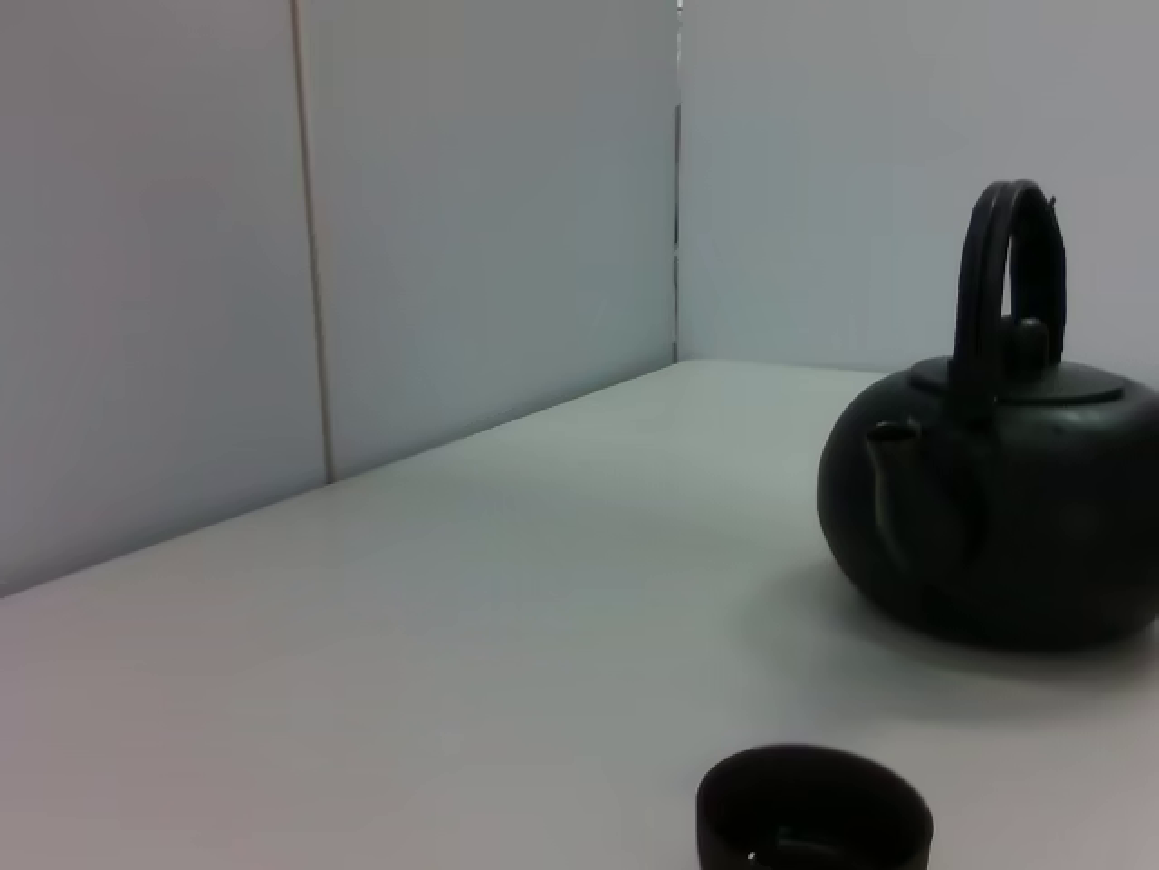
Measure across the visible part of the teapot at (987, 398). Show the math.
Physical size ≈ 15.4 cm
Edges: (987, 189), (987, 646)
Size in pixels = 646 − 189 = 457 px
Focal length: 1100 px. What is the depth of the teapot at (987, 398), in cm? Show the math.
Distance = focal length × physical size / size in pixels = 1100 × 15.4 / 457 = 37.1 cm
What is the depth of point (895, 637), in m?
0.395
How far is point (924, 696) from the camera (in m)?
0.353
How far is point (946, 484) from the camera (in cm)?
35.0
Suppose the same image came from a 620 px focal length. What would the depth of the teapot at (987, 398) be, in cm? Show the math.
Distance = focal length × physical size / size in pixels = 620 × 15.4 / 457 = 20.9 cm
